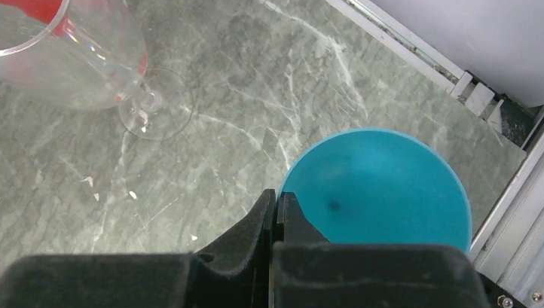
Judge whether pixel (394,113) lies more than 680 mm away from the camera. Nope.
Camera-to-pixel (177,246) range? (Unit: mm) A rough figure will do. Pixel (177,246) sits about 296 mm away.
How far does pixel (229,249) lie from the point of view of this shot? (Unit: mm) A rough figure will do. The depth is 82 mm.
